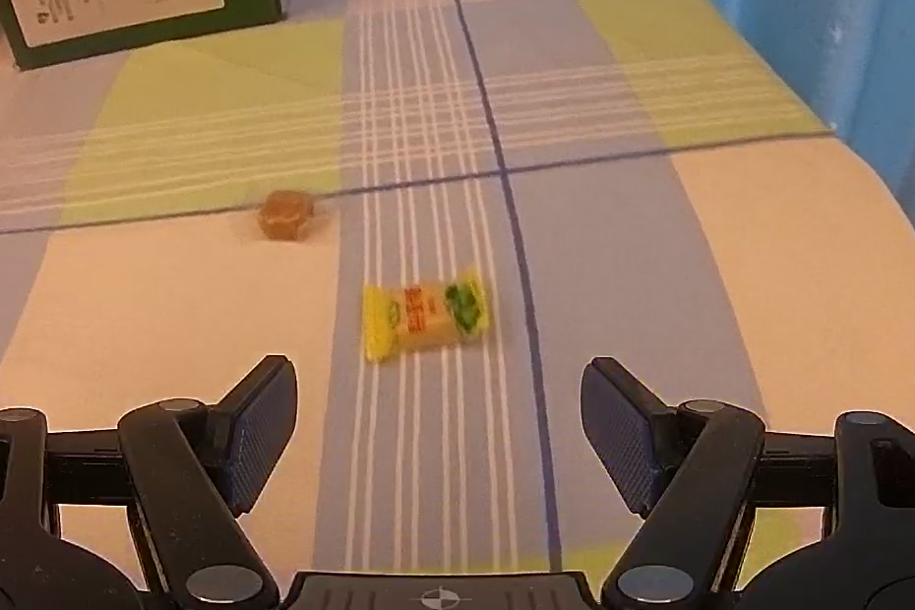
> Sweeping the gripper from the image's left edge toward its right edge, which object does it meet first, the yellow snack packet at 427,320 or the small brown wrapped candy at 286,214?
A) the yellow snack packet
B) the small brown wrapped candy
B)
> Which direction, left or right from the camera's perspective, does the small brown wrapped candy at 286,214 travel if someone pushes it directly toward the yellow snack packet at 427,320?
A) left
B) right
B)
